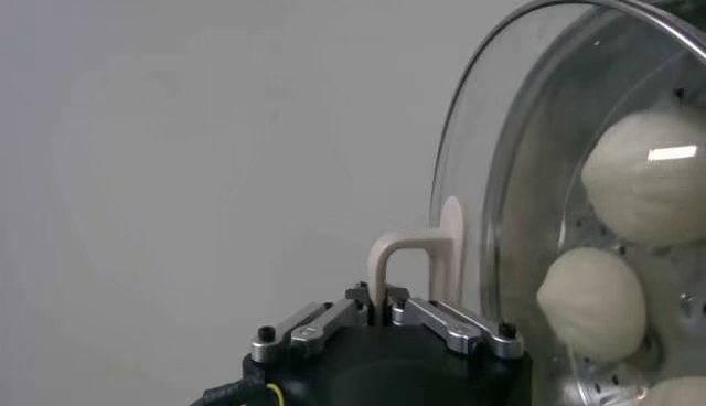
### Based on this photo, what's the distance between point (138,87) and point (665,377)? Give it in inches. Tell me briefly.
The 3D distance between point (138,87) and point (665,377) comes to 24.4 in.

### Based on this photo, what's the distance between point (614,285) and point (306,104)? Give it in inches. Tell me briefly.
The 3D distance between point (614,285) and point (306,104) comes to 15.5 in.

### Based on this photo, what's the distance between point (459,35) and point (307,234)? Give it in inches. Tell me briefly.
The 3D distance between point (459,35) and point (307,234) comes to 13.1 in.

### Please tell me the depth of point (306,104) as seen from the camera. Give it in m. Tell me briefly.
Point (306,104) is at a depth of 0.489 m.

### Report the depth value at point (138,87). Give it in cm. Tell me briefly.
In this image, the depth of point (138,87) is roughly 49.5 cm.

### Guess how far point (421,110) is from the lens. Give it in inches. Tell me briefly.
The distance between the lens and point (421,110) is 19.2 in.

